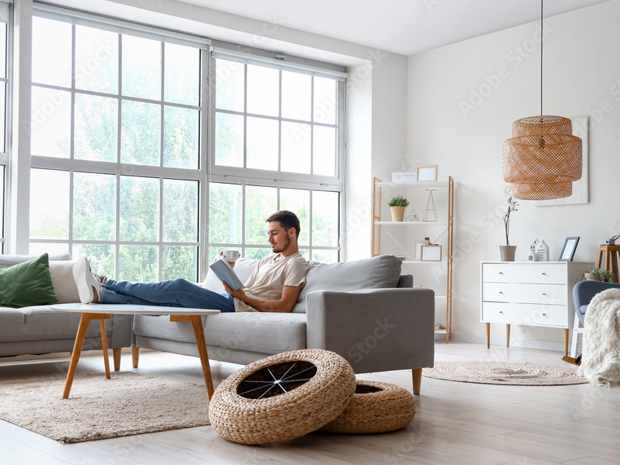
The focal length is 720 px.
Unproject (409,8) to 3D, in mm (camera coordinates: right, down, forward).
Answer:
(827, -1855, 6004)

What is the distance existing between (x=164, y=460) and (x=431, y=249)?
4915mm

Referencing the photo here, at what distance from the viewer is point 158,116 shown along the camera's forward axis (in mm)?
5881

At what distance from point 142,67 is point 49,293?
7.26 feet

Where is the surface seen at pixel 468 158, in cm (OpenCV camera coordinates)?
(146, -69, 674)

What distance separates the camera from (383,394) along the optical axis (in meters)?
2.74

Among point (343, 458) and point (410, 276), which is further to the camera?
point (410, 276)

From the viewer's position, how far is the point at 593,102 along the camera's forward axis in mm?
5872

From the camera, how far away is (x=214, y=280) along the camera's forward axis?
4554mm

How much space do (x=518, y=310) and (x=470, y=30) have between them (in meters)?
2.56

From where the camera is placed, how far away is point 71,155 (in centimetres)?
541

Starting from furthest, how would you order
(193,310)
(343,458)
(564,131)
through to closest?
(564,131), (193,310), (343,458)

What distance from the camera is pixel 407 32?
21.7 ft

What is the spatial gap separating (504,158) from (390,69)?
7.89 ft

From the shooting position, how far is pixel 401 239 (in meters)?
7.19

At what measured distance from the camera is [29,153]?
16.8 ft

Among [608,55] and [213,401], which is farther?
[608,55]

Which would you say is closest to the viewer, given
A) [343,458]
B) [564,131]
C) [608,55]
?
[343,458]

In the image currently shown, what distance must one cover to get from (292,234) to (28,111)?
2380 millimetres

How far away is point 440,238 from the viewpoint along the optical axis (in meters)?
6.98

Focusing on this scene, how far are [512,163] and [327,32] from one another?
236 cm

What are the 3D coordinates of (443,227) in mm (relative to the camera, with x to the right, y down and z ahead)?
(1271, -51, 6955)

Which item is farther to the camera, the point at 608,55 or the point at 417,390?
the point at 608,55
